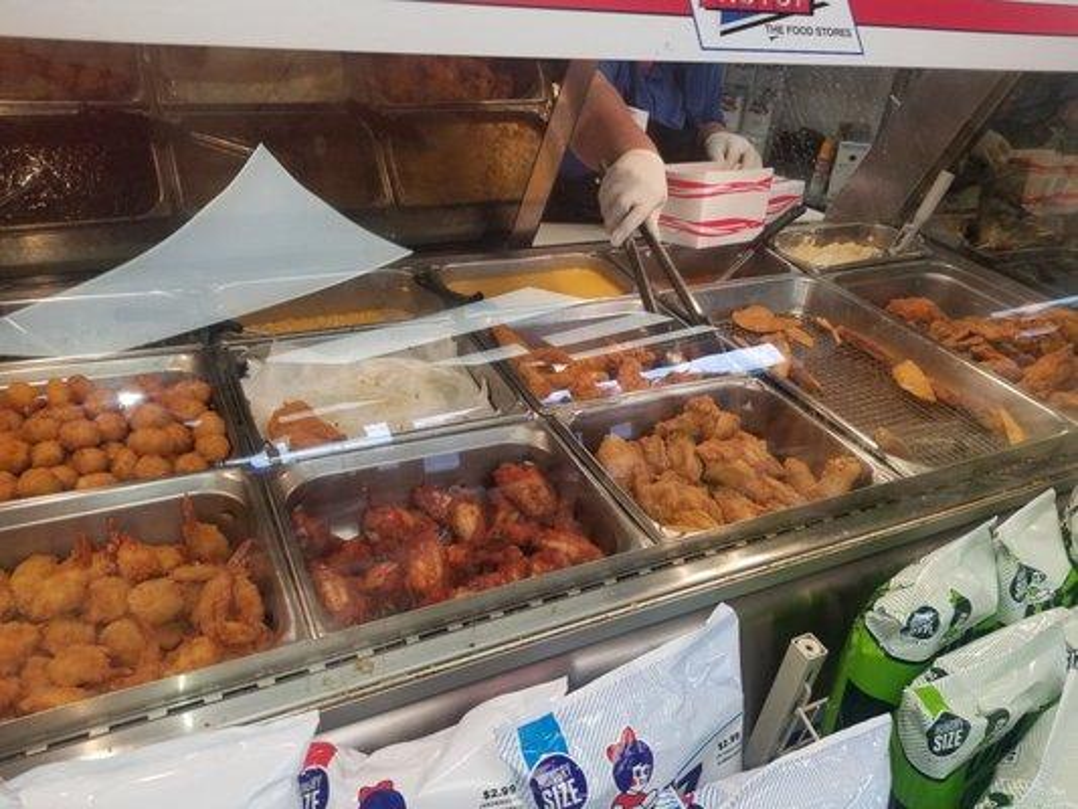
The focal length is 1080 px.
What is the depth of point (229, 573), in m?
0.860
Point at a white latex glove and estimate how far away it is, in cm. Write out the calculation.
Pixel: (632, 193)
Opposite edges: (613, 245), (650, 150)
Apparent size = sqrt((650 - 613)^2 + (245 - 150)^2) = 102 px
Real size ≈ 11.7 cm
Distance from the camera = focal length * real size / apparent size = 1080 * 11.7 / 102 = 123.9 cm
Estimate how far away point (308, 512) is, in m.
0.923
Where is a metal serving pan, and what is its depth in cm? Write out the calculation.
Pixel: (445, 466)
Opposite edges: (276, 502), (611, 502)
Apparent size = 611 - 276 = 335 px
Real size ≈ 29.9 cm
Distance from the camera = focal length * real size / apparent size = 1080 * 29.9 / 335 = 96.4 cm
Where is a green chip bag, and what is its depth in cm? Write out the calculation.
Pixel: (913, 625)
Opposite edges: (824, 729), (992, 522)
Apparent size = sqrt((992 - 824)^2 + (729 - 522)^2) = 267 px
Real size ≈ 22.2 cm
Distance from the camera = focal length * real size / apparent size = 1080 * 22.2 / 267 = 89.8 cm
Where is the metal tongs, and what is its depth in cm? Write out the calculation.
Pixel: (670, 274)
Opposite edges: (632, 235), (698, 324)
Apparent size = sqrt((698 - 632)^2 + (324 - 235)^2) = 111 px
Real size ≈ 12.6 cm
Distance from the camera = focal length * real size / apparent size = 1080 * 12.6 / 111 = 122.6 cm
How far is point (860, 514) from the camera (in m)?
0.984
